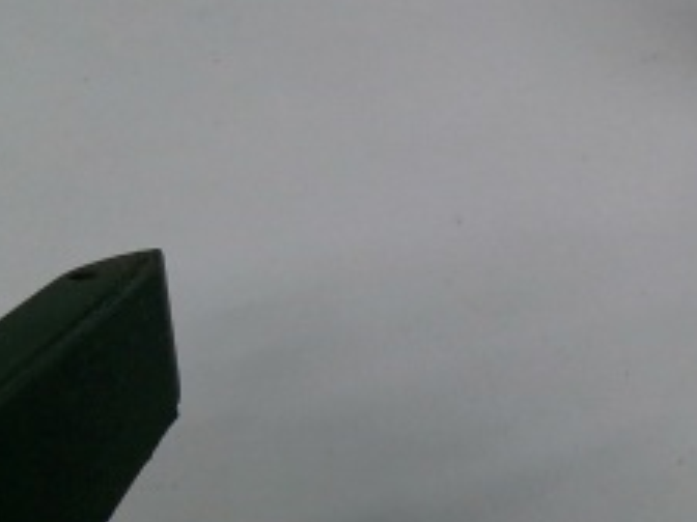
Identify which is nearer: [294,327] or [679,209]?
[294,327]

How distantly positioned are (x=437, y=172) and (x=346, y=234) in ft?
0.110

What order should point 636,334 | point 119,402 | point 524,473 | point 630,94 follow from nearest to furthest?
point 119,402 < point 524,473 < point 636,334 < point 630,94

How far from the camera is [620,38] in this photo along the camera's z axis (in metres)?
0.226

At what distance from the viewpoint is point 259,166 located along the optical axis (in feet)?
0.604

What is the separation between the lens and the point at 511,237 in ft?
0.576

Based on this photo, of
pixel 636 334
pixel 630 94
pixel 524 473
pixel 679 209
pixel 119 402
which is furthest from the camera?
pixel 630 94

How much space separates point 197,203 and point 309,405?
6.1 centimetres

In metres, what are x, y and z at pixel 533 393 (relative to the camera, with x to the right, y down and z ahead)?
(0.043, 0.031, 0.151)

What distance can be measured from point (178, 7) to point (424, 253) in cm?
11.4

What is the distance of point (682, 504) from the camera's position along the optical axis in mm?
138

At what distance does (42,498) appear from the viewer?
0.072 metres

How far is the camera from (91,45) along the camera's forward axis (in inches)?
8.10

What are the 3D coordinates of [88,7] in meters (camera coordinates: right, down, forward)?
(-0.076, -0.076, 0.215)

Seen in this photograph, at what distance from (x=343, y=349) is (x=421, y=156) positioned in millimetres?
64

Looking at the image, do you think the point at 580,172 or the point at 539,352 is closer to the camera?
the point at 539,352

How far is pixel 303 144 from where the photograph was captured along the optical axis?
189 mm

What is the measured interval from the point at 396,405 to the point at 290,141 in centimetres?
8.1

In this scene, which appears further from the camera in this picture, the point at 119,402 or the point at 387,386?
the point at 387,386

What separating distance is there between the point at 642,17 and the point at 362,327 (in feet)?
0.543

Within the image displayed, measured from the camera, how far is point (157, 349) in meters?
0.092

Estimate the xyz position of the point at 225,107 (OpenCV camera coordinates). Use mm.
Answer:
(-33, -43, 195)

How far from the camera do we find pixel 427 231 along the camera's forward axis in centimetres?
17.5
